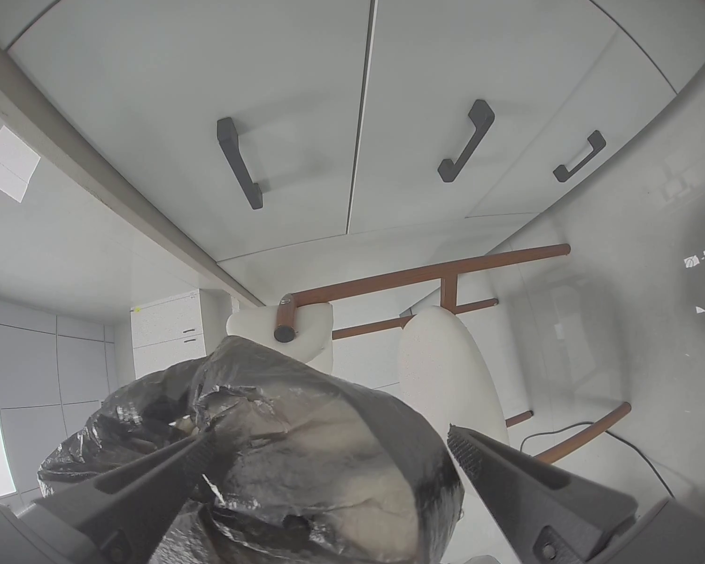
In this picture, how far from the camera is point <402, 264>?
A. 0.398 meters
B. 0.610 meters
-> B
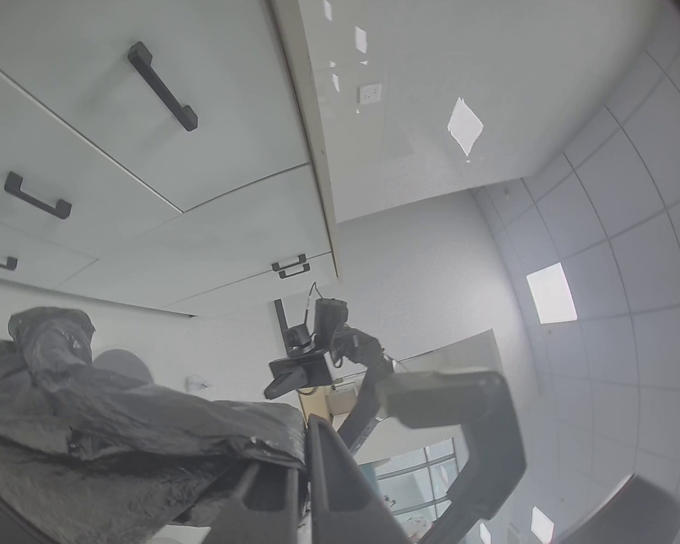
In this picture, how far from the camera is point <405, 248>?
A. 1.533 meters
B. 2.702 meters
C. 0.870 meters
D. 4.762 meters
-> B
